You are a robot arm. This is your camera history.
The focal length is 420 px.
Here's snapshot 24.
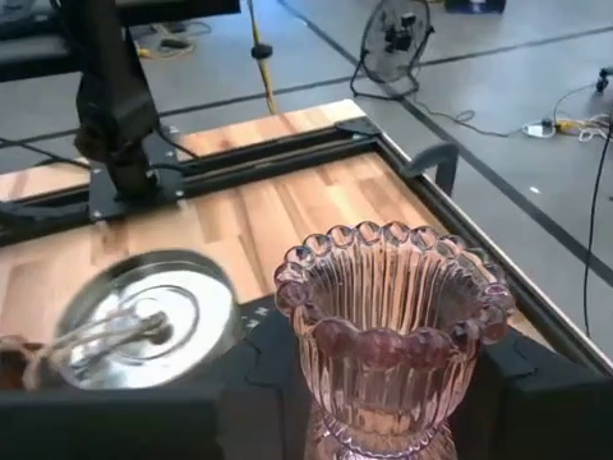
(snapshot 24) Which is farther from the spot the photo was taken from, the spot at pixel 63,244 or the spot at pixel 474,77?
spot at pixel 474,77

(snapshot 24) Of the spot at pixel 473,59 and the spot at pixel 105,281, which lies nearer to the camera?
spot at pixel 105,281

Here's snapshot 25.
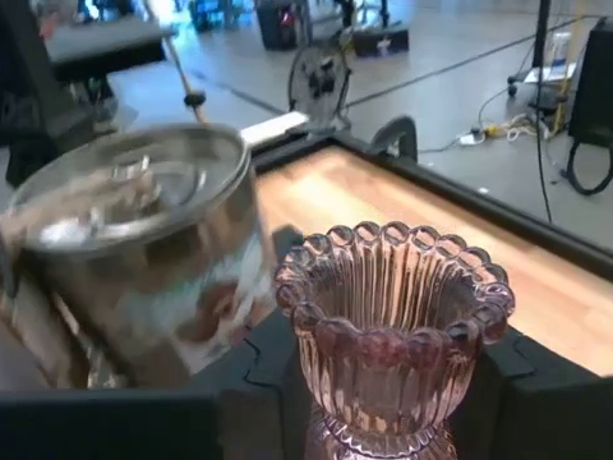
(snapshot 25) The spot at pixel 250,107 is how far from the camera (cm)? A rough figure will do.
368

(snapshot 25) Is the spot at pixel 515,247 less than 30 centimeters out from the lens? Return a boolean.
False

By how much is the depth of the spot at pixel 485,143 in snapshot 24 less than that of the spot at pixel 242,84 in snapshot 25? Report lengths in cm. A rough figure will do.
177

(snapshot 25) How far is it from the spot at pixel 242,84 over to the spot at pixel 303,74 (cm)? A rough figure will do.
133

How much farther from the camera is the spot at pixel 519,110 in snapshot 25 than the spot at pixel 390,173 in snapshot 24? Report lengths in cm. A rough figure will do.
219

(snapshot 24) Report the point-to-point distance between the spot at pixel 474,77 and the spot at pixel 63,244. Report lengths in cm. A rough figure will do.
317

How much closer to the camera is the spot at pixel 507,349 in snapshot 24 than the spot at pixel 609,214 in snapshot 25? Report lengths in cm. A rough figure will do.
167

